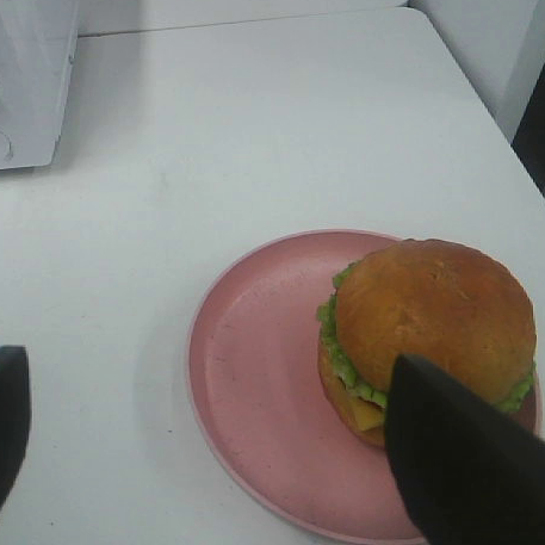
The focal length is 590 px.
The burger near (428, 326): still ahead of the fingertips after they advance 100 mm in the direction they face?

yes

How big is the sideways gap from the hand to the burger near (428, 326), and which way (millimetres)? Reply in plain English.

Close to 103 mm to the right.

